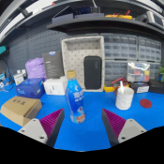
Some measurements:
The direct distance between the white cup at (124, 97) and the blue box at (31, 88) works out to 50.3 centimeters.
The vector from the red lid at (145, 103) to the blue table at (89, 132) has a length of 34.4 centimeters.
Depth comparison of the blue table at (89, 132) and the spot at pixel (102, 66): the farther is the spot at pixel (102, 66).
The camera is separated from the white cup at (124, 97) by 31.9 centimeters.
